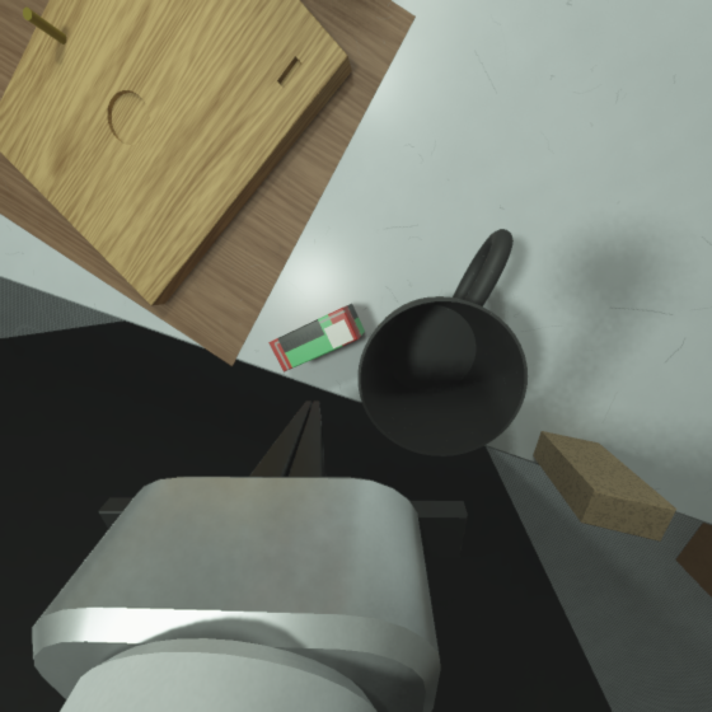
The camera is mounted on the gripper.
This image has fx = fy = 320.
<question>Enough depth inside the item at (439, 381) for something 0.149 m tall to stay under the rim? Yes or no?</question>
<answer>No.</answer>
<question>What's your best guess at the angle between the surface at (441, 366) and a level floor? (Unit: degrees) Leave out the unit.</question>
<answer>0</answer>
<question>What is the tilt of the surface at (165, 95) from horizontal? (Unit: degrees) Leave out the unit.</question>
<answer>0</answer>
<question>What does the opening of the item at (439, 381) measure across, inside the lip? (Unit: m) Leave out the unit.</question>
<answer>0.081</answer>
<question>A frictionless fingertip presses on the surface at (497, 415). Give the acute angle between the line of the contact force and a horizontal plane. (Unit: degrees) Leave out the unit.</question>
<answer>1</answer>
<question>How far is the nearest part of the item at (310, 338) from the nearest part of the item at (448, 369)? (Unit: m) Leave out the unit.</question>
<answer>0.009</answer>
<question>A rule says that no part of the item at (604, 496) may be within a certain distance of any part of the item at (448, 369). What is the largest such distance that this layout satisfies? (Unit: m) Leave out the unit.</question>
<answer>0.062</answer>
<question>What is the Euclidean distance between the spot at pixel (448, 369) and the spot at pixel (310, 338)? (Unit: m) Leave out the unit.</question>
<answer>0.104</answer>
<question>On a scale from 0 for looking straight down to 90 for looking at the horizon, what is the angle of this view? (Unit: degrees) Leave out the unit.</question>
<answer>16</answer>
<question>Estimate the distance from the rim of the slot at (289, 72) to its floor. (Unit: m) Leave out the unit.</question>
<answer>0.004</answer>
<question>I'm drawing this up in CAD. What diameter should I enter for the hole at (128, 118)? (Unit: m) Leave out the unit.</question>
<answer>0.033</answer>
